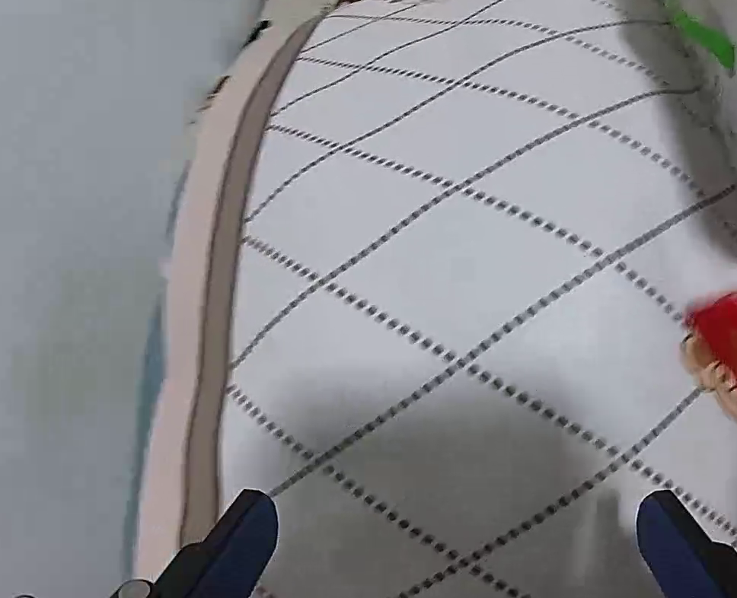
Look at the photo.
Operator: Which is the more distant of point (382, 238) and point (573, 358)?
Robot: point (382, 238)
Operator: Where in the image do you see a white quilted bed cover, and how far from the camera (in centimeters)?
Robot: (451, 224), 16 cm
